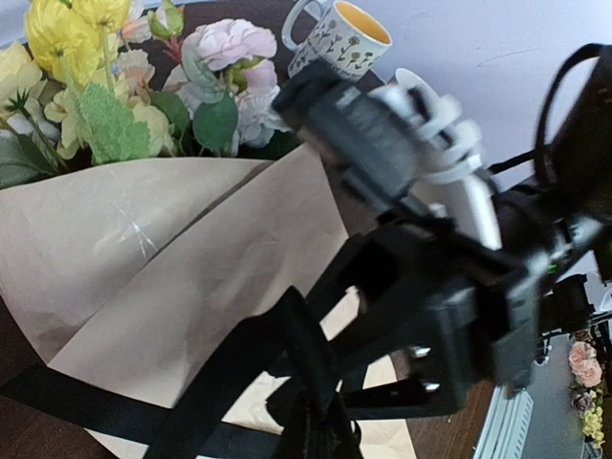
(1) which one closer to camera, the point at <272, 273> or the ribbon at pixel <220, 373>? Reply in plain English.
Solution: Between the point at <272, 273> and the ribbon at pixel <220, 373>, the one more in the foreground is the ribbon at pixel <220, 373>.
(2) Who's farther from the camera here, the point at <340, 222> or the paper at pixel <191, 258>? Reply in plain English.
Solution: Comparing the point at <340, 222> with the paper at pixel <191, 258>, the object at greater depth is the point at <340, 222>.
(3) The point at <531, 135> — depth? Answer in cm. Reply in plain English.
Solution: The distance from the camera to the point at <531, 135> is 49.7 cm.
(4) Estimate how far the paper at pixel <191, 258> lies from the ribbon at pixel <220, 373> in the physical scene. Answer in cm. Reply in plain English.
Solution: The direct distance between the ribbon at pixel <220, 373> and the paper at pixel <191, 258> works out to 6.2 cm.
(5) From the camera's viewpoint, is the point at <236, 286> closer in than the point at <316, 275>? (yes/no)
Solution: yes
(6) Of the two, the point at <164, 195> and the point at <579, 353>, which is closest to the camera? Reply in plain English.
Solution: Of the two, the point at <164, 195> and the point at <579, 353>, the one nearest the camera is the point at <164, 195>.
